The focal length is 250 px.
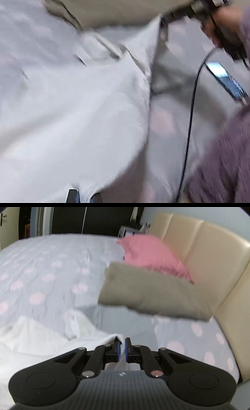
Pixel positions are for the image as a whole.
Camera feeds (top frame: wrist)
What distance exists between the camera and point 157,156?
466 millimetres

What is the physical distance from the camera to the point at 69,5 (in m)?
0.781

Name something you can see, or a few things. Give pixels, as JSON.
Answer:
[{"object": "white garment", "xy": [50, 120]}, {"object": "thin black cable", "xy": [191, 113]}]

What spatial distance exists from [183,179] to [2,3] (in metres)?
0.912

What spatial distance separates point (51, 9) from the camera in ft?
2.654

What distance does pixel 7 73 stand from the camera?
1.755 ft

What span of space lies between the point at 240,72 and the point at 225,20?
585 millimetres

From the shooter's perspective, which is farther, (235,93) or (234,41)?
(235,93)

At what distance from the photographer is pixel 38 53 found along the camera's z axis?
630 mm

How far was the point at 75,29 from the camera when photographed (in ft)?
2.572

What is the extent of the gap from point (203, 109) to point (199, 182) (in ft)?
0.868

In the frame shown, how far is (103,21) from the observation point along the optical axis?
0.759 metres

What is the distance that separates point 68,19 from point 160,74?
1.146 feet

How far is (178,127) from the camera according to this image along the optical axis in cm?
54.6

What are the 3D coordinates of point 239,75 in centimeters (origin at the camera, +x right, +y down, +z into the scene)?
(43.4, -11.1, 86.9)

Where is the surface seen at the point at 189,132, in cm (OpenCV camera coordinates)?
(14.7, 6.6, 54.5)
